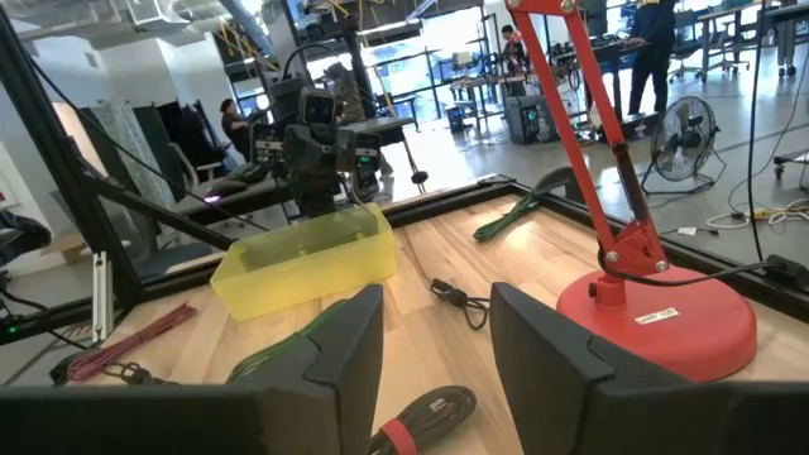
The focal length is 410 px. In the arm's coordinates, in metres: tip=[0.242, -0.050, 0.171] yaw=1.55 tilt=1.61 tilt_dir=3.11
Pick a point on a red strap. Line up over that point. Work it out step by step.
Red strap: at (395, 429)
Spot straight below the gripper: below the image
Offset right in the image ≈ -0.052 m
Offset up in the image ≈ 0.128 m
Image right, in the arm's axes = (cos(yaw), sin(yaw)) = (cos(1.55), sin(1.55)) = (0.021, 1.000)
Image up, in the arm's axes = (-sin(yaw), cos(yaw)) = (-1.000, 0.021)
Move = offset right * image right + offset up * image up = -0.052 * (0.021, 1.000) + 0.128 * (-1.000, 0.021) = (-0.129, -0.049) m
New position = tip + move = (0.242, -0.050) + (-0.129, -0.049) = (0.113, -0.099) m
Distance to move = sqrt((-0.129)^2 + (-0.049)^2) = 0.138 m
Lined up to begin with (within 0.02 m)? 0.138 >= 0.02, so no
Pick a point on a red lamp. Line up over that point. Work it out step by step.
Red lamp: at (684, 326)
Spot straight below the gripper: below the image
Offset right in the image ≈ 0.175 m
Offset up in the image ≈ 0.176 m
Image right, in the arm's axes = (cos(yaw), sin(yaw)) = (cos(1.55), sin(1.55)) = (0.021, 1.000)
Image up, in the arm's axes = (-sin(yaw), cos(yaw)) = (-1.000, 0.021)
Move = offset right * image right + offset up * image up = 0.175 * (0.021, 1.000) + 0.176 * (-1.000, 0.021) = (-0.172, 0.179) m
New position = tip + move = (0.242, -0.050) + (-0.172, 0.179) = (0.070, 0.129) m
Distance to move = sqrt((-0.172)^2 + 0.179^2) = 0.248 m
Lined up to begin with (within 0.02 m)? 0.248 >= 0.02, so no
